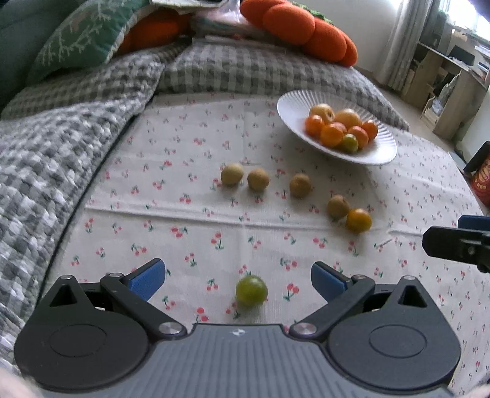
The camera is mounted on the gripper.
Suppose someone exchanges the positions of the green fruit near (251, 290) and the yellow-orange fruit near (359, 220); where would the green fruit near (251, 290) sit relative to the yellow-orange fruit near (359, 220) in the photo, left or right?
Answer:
right
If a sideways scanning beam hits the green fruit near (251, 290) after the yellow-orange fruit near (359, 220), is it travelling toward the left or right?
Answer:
left
